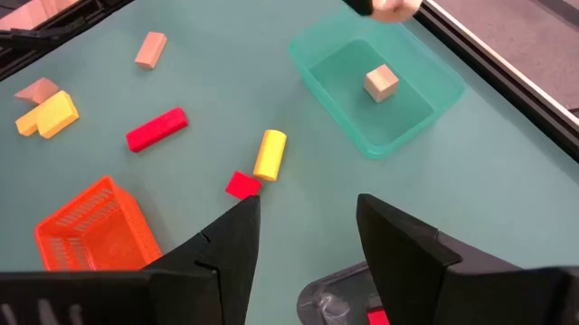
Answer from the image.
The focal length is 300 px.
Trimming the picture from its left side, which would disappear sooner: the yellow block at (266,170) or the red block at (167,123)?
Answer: the red block
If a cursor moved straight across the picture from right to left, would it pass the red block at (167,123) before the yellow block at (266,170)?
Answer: no
